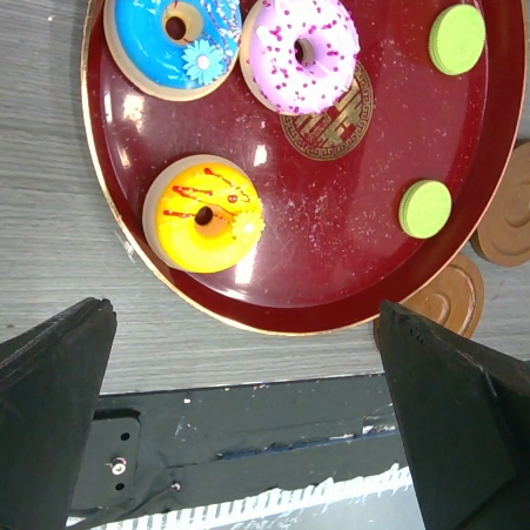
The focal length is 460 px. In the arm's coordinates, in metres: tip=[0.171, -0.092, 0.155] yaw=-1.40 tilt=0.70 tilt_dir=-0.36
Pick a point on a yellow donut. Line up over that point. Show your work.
Yellow donut: pixel (203, 223)
Where the gripper would land: (163, 232)
Error right in the picture ≈ 0.028 m
Error up in the picture ≈ -0.002 m
Picture right, in the arm's axes = (cos(yaw), sin(yaw)) = (cos(-1.40), sin(-1.40)) = (0.170, -0.985)
Picture up, in the arm's axes = (-sin(yaw), cos(yaw)) = (0.985, 0.170)
Move = error right · picture right + error up · picture up = 0.028 · (0.170, -0.985) + (-0.002) · (0.985, 0.170) = (0.003, -0.028) m
New position = tip + move = (0.171, -0.092) + (0.003, -0.028) = (0.174, -0.120) m
Length of the move = √(0.003² + (-0.028)²) = 0.028 m
Lined up before the move (within 0.02 m)? 0.028 ≥ 0.02, so no
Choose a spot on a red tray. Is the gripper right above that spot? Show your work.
Red tray: pixel (335, 255)
Where the gripper would land: (163, 232)
Error right in the picture ≈ 0.129 m
Error up in the picture ≈ -0.036 m
Picture right, in the arm's axes = (cos(yaw), sin(yaw)) = (cos(-1.40), sin(-1.40)) = (0.170, -0.985)
Picture up, in the arm's axes = (-sin(yaw), cos(yaw)) = (0.985, 0.170)
Move = error right · picture right + error up · picture up = 0.129 · (0.170, -0.985) + (-0.036) · (0.985, 0.170) = (-0.014, -0.133) m
New position = tip + move = (0.171, -0.092) + (-0.014, -0.133) = (0.157, -0.225) m
Length of the move = √((-0.014)² + (-0.133)²) = 0.134 m
Lined up (within 0.02 m)? 0.134 ≥ 0.02, so no
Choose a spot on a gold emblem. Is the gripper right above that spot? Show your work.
Gold emblem: pixel (327, 135)
Where the gripper would land: (163, 232)
Error right in the picture ≈ 0.116 m
Error up in the picture ≈ 0.048 m
Picture right, in the arm's axes = (cos(yaw), sin(yaw)) = (cos(-1.40), sin(-1.40)) = (0.170, -0.985)
Picture up, in the arm's axes = (-sin(yaw), cos(yaw)) = (0.985, 0.170)
Move = error right · picture right + error up · picture up = 0.116 · (0.170, -0.985) + 0.048 · (0.985, 0.170) = (0.067, -0.106) m
New position = tip + move = (0.171, -0.092) + (0.067, -0.106) = (0.238, -0.198) m
Length of the move = √(0.067² + (-0.106)²) = 0.125 m
Lined up (within 0.02 m)? 0.125 ≥ 0.02, so no
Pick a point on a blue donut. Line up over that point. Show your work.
Blue donut: pixel (186, 65)
Where the gripper would land: (163, 232)
Error right in the picture ≈ 0.012 m
Error up in the picture ≈ 0.083 m
Picture right, in the arm's axes = (cos(yaw), sin(yaw)) = (cos(-1.40), sin(-1.40)) = (0.170, -0.985)
Picture up, in the arm's axes = (-sin(yaw), cos(yaw)) = (0.985, 0.170)
Move = error right · picture right + error up · picture up = 0.012 · (0.170, -0.985) + 0.083 · (0.985, 0.170) = (0.084, 0.002) m
New position = tip + move = (0.171, -0.092) + (0.084, 0.002) = (0.255, -0.090) m
Length of the move = √(0.084² + 0.002²) = 0.084 m
Lined up before the move (within 0.02 m)? 0.084 ≥ 0.02, so no
